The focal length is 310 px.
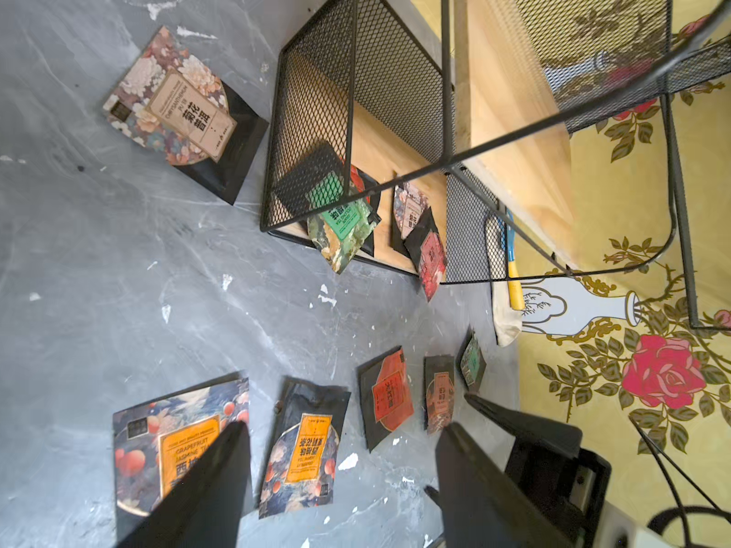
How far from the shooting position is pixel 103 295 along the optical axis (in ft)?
0.522

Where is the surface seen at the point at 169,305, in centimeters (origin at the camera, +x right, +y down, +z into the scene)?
(-12.5, 1.9, 18.5)

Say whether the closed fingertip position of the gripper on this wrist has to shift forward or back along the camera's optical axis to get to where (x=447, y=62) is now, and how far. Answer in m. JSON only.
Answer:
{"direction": "forward", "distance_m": 0.048}

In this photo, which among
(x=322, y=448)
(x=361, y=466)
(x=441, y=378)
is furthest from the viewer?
(x=441, y=378)

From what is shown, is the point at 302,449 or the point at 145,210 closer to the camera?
the point at 145,210

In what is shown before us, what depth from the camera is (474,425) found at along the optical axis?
20.51 inches

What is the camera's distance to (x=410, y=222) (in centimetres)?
37.4

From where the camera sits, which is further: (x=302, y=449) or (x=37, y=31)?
(x=302, y=449)

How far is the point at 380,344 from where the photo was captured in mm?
347

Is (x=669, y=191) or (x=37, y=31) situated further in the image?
(x=669, y=191)

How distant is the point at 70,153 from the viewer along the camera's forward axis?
0.494 ft

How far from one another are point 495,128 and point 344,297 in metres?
0.193

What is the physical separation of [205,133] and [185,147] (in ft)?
0.059

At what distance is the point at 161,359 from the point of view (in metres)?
0.180

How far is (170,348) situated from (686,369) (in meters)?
0.842

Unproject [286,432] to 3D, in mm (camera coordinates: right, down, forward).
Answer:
(-64, 118, 241)

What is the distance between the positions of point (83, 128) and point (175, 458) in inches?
7.41

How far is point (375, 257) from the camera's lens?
1.069 feet

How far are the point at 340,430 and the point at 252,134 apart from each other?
25.5 centimetres

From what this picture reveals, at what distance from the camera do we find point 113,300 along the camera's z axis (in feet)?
0.533

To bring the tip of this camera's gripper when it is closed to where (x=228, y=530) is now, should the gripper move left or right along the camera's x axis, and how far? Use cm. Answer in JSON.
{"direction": "left", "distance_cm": 2.8}

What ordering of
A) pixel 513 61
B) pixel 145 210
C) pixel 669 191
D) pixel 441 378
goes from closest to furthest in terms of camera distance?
pixel 145 210
pixel 513 61
pixel 441 378
pixel 669 191

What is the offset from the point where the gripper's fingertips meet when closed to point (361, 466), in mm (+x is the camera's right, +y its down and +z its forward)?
(3, 132, 216)

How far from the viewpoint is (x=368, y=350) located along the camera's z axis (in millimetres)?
329

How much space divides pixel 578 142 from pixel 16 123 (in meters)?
0.948

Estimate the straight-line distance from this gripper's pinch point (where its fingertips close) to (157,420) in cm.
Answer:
14.5

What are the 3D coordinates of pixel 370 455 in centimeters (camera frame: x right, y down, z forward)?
(0.4, 17.6, 32.3)
